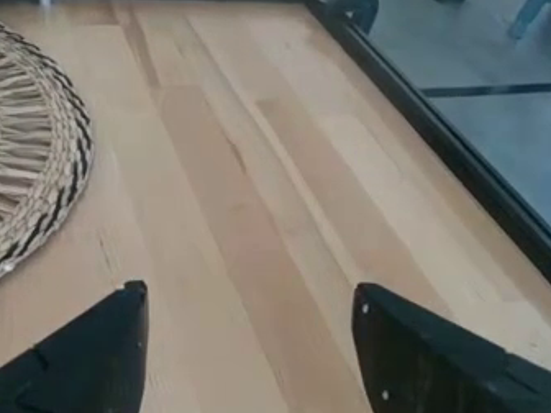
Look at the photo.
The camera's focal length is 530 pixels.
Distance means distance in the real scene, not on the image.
I want to know how far the spot at column 112, row 317 is from the spot at column 173, row 208. I'd say 29 cm.
I want to know how far the spot at column 212, row 297 is from the spot at column 240, row 213. I'd say 8 cm.
I want to know how far the spot at column 76, row 87 is from the spot at column 215, row 43. I'd say 17 cm.
Is it the spot at column 112, row 317 or the spot at column 173, row 208 that's farther from the camera? The spot at column 173, row 208 is deeper.
